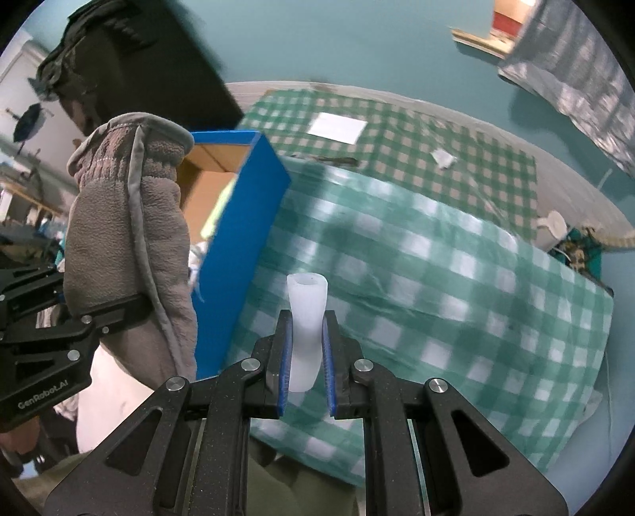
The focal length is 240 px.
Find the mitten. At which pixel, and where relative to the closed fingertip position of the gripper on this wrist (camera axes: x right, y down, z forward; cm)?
[127,222], offset (-10.1, -5.6, -2.1)

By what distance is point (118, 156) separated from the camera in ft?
0.311

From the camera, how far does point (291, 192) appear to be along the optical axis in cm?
34.4

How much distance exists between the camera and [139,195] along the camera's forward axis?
108mm

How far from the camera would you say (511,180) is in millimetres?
557

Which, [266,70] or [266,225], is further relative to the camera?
[266,70]

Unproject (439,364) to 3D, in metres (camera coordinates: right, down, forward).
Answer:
(0.155, 0.126, 0.238)

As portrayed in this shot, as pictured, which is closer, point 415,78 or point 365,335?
point 365,335

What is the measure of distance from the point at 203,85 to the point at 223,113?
0.214 meters

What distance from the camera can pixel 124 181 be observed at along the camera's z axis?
0.101 metres

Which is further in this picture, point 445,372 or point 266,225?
point 266,225

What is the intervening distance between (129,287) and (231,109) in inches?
51.10

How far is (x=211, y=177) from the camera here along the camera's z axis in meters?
0.393

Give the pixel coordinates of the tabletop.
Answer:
(457, 270)

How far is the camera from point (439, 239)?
27.4 centimetres

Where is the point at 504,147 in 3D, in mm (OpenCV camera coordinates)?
(675, -375, 573)

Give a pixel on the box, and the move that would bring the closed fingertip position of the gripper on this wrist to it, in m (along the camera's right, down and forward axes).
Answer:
[246, 222], offset (-0.071, -0.076, 0.144)

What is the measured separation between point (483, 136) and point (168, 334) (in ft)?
3.135

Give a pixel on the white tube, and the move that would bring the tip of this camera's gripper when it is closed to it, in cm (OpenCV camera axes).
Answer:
(306, 313), offset (-0.2, -1.0, -1.7)

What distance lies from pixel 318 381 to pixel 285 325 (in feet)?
0.674

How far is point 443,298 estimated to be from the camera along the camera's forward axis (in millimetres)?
257
